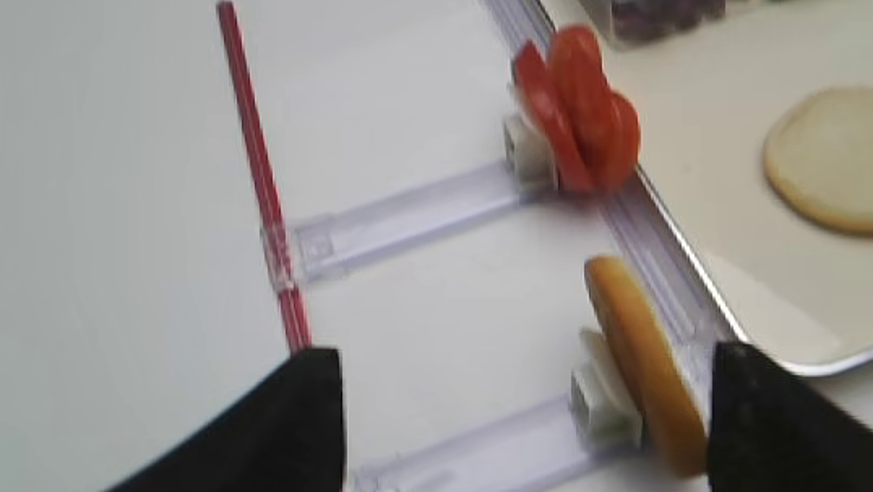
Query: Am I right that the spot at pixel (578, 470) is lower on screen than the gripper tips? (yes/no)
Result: Yes.
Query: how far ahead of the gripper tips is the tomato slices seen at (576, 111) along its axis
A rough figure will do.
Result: 11in.
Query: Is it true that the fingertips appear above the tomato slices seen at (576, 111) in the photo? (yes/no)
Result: No.
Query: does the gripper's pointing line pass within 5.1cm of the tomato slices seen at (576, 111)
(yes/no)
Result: Yes.
